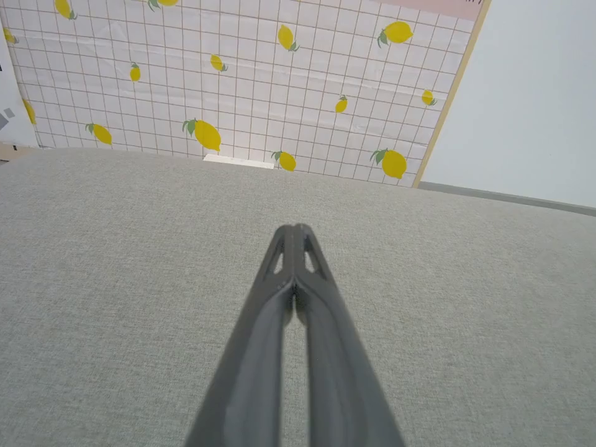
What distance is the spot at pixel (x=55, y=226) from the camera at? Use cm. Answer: 26.9
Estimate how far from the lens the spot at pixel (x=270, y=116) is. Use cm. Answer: 86.4
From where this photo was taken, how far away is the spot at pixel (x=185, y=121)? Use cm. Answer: 87.2
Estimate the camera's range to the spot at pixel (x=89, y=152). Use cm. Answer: 41.5
